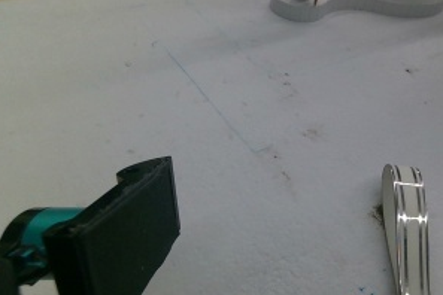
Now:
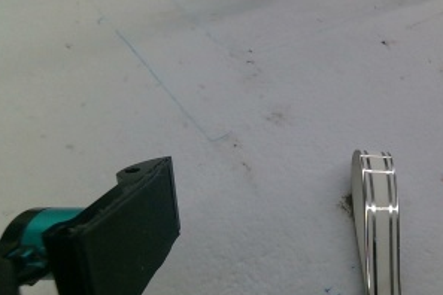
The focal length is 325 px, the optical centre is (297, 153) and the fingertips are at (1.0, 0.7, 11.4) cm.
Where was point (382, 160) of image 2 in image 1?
[412, 174]
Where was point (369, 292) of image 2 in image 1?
[400, 292]
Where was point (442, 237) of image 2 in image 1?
out of view
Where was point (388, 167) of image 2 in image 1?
[417, 181]
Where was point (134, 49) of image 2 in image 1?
[184, 69]
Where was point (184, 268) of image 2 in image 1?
[232, 262]
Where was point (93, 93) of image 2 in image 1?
[149, 105]
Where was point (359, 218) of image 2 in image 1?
[390, 226]
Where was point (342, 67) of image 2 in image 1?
[370, 91]
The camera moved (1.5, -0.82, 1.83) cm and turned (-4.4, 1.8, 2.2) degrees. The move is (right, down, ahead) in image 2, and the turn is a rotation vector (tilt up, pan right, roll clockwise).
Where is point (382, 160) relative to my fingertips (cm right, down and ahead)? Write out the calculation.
Match in image 1: (412, 174)
Lens distortion: small
Without the rotation = (412, 174) rotated by (4.4, -1.8, -2.2) degrees = (401, 145)
Parallax in x = 401 - 382 = 19 px
Pixels from centre = 401 - 297 = 104 px
Depth = (focal length * move right - pixels from centre * move ahead) / parallax = (325 * 1.5 - 104 * 1.83) / 19 = (487.5 - 190.32) / 19 = 297.18 / 19 = 15.6 cm
Right of the camera = (x - centre x) * depth / focal length = (382 - 297) * 15.6 / 325 = 4.1 cm
Down from the camera = (y - centre y) * depth / focal length = (160 - 153) * 15.6 / 325 = 0.3 cm
From the fingertips = (right, down, depth) - fingertips = (4.1, 0.3, 15.6) - (1.0, 0.7, 11.4) = (3.1, -0.4, 4.2) cm
Would the fingertips close on that exact spot? no
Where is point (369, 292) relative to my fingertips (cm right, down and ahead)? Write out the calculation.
Match in image 1: (400, 292)
Lens distortion: small
Without the rotation = (400, 292) rotated by (4.4, -1.8, -2.2) degrees = (391, 259)
Parallax in y = 259 - 292 = -33 px
Pixels from centre = 259 - 153 = 106 px
Depth = (focal length * move down - pixels from centre * move ahead) / parallax = (325 * (-0.82) - 106 * 1.83) / (-33) = (-266.5 - 193.98) / (-33) = -460.48 / (-33) = 14.0 cm
Right of the camera = (x - centre x) * depth / focal length = (369 - 297) * 14.0 / 325 = 3.1 cm
Down from the camera = (y - centre y) * depth / focal length = (292 - 153) * 14.0 / 325 = 6.0 cm
From the fingertips = (right, down, depth) - fingertips = (3.1, 6.0, 14.0) - (1.0, 0.7, 11.4) = (2.1, 5.3, 2.6) cm
Would the fingertips close on that exact spot? no
